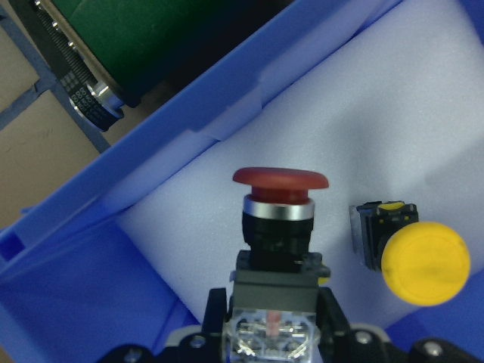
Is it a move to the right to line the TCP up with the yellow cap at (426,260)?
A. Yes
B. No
A.
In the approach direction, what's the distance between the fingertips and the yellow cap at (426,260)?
2.2cm.
